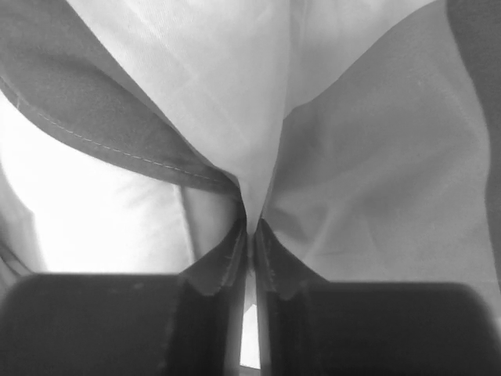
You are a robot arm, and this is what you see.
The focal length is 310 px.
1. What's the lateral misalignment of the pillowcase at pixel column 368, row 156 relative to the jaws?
right: 55 mm
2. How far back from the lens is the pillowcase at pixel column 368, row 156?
roughly 140 mm
